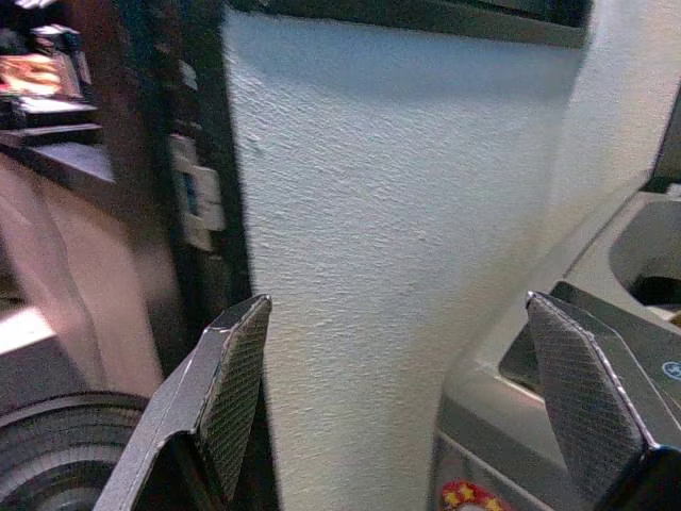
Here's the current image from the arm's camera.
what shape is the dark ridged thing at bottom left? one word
Round
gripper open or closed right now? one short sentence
The gripper is open.
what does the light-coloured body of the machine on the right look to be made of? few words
Looks like plastic
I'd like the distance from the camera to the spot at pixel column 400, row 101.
392 millimetres.
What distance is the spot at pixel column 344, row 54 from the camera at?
330 millimetres.
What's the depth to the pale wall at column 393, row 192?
424 millimetres.
